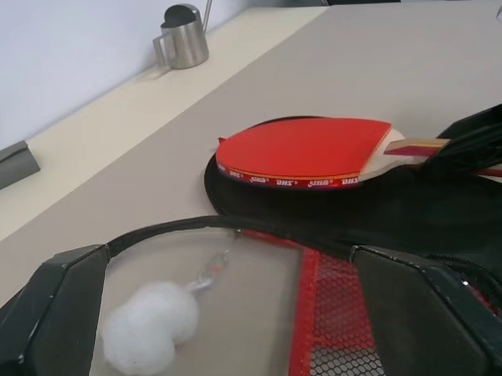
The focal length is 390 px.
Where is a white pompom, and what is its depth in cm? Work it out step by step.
Position in the image: (156, 319)
Edge pixels: (113, 366), (188, 291)
Apparent size = sqrt((188 - 113)**2 + (366 - 291)**2) = 106 px
Actual size ~ 6.6 cm
Distance from the camera = focal length * actual size / apparent size = 390 * 6.6 / 106 = 24.3 cm
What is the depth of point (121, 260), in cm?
32.4
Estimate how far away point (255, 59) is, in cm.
63.2
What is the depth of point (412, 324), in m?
0.074
